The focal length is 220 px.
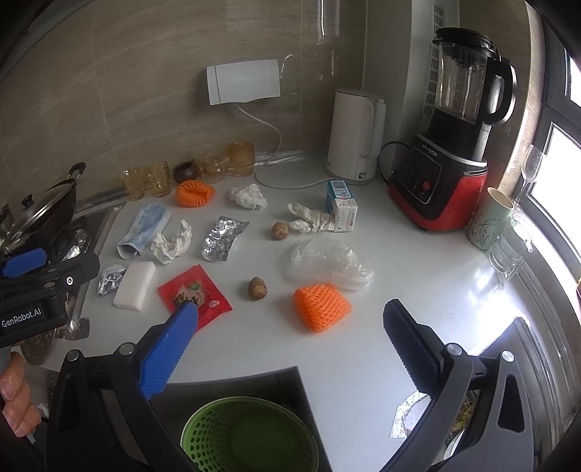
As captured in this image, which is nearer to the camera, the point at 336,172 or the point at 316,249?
the point at 316,249

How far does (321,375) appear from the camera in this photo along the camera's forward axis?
0.259m

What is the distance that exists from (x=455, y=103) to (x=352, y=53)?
348 mm

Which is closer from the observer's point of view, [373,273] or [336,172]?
[373,273]

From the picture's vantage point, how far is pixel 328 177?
0.608 meters

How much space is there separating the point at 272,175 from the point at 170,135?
33.5 centimetres

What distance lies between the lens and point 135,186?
54.5 centimetres

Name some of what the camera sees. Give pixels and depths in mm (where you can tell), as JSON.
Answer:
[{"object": "clear plastic bag", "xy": [330, 263]}, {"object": "green basket", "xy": [249, 436]}, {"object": "red snack packet", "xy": [194, 295], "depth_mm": 343}]

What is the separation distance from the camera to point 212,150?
613mm

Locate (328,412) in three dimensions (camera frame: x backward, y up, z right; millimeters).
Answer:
(-220, -220, 50)

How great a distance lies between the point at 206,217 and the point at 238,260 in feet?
0.534

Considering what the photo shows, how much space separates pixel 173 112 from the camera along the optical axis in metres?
0.493

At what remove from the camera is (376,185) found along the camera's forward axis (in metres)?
0.601

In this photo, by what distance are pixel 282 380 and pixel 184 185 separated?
1.579 ft

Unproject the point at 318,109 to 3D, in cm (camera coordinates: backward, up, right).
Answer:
(-60.5, 40.1, 8.9)

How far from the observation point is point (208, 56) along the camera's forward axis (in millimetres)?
413

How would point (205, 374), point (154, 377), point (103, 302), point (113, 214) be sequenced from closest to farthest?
point (154, 377), point (205, 374), point (103, 302), point (113, 214)

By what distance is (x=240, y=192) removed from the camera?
0.494 metres
